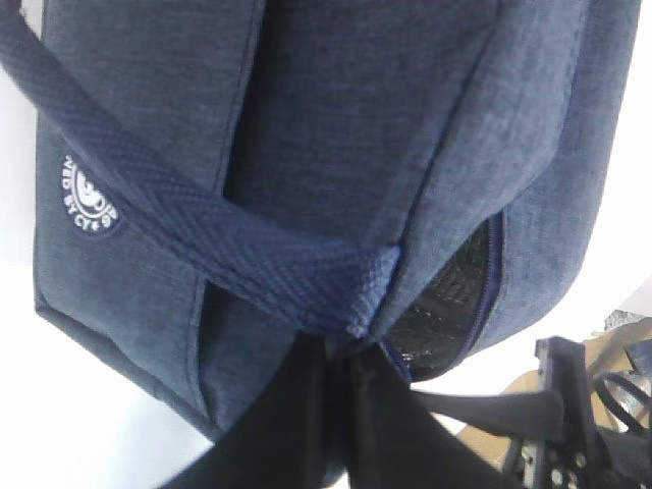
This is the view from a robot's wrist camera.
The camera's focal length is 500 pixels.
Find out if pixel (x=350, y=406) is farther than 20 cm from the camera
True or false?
false
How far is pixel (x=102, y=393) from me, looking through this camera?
26.3 cm
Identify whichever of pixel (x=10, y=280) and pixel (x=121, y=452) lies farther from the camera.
pixel (x=121, y=452)
